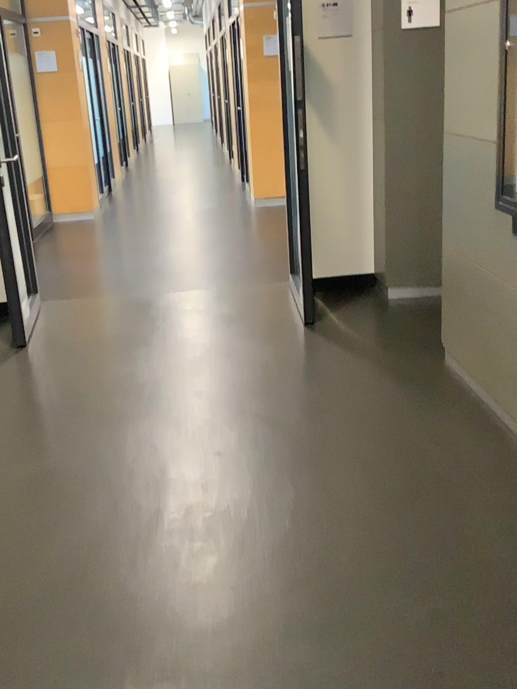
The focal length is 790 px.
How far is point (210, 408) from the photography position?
11.5 ft

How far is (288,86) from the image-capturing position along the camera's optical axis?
4.10 m

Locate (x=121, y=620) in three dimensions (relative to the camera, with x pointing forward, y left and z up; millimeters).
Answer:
(2192, 376, -754)

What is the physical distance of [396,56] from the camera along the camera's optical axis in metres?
4.55

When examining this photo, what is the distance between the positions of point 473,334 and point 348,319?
4.14 feet

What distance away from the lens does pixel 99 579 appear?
2.37 metres

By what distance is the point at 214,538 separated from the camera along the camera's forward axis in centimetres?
255

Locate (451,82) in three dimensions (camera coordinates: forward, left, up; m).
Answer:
(3.28, -0.81, 1.10)

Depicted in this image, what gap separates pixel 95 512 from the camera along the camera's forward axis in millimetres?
2724

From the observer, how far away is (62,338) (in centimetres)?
457

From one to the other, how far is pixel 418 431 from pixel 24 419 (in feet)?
5.59

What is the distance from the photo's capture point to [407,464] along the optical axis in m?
2.94

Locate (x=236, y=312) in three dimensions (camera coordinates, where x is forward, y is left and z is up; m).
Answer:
(4.80, 0.13, 0.20)

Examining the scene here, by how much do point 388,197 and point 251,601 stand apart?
3.11 m

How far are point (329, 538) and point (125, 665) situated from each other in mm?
769

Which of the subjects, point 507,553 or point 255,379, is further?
point 255,379

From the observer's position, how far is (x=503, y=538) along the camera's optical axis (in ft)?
8.13

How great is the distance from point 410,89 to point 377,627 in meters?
3.31

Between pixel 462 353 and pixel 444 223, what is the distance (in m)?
0.61
